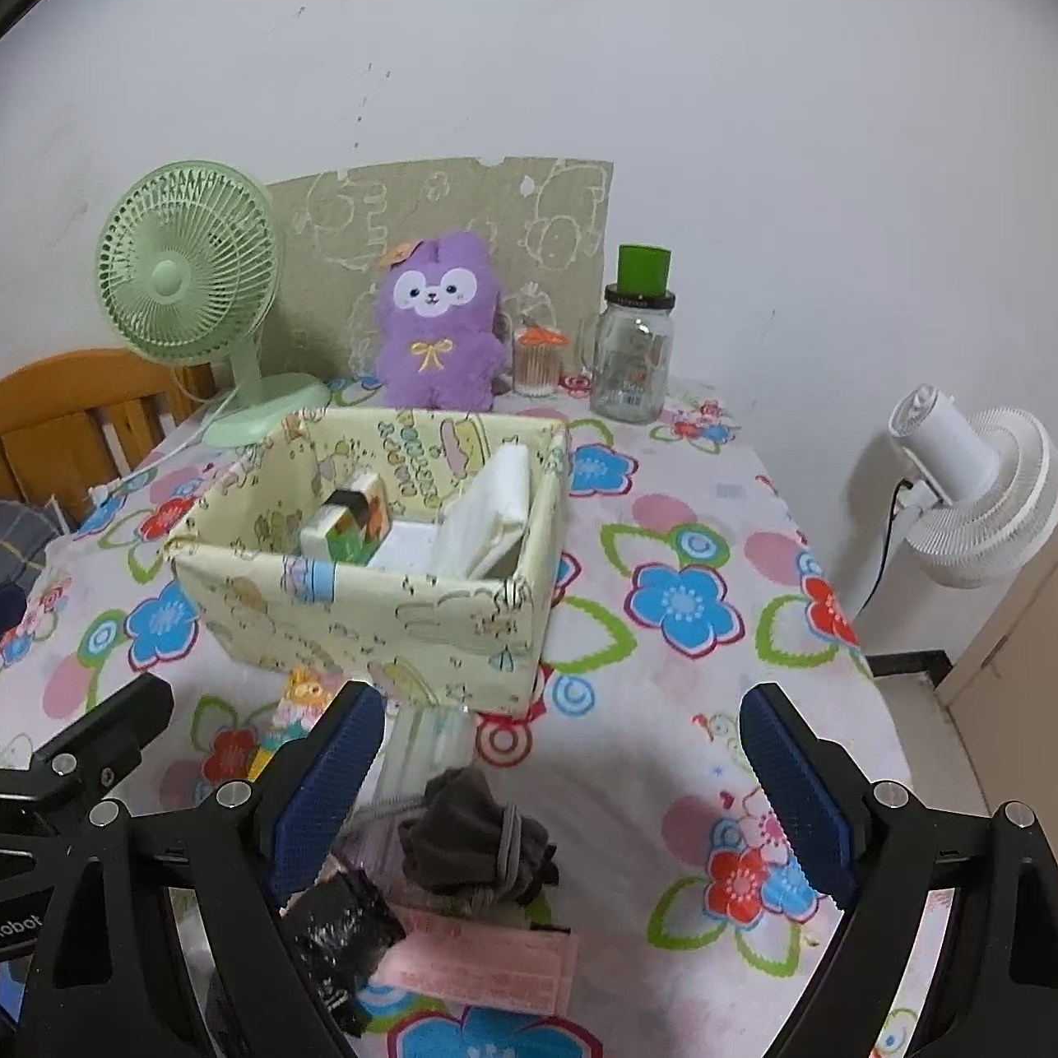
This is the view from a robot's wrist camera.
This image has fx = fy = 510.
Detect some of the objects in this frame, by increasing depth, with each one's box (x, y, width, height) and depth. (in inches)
1. black plastic packet: [281, 869, 125, 168], 5.3 in
2. pink paper packet: [371, 906, 207, 110], 6.0 in
3. yellow fabric storage box: [165, 408, 404, 307], 8.4 in
4. glass jar: [591, 285, 84, 139], 18.0 in
5. purple plush toy: [375, 232, 132, 179], 18.3 in

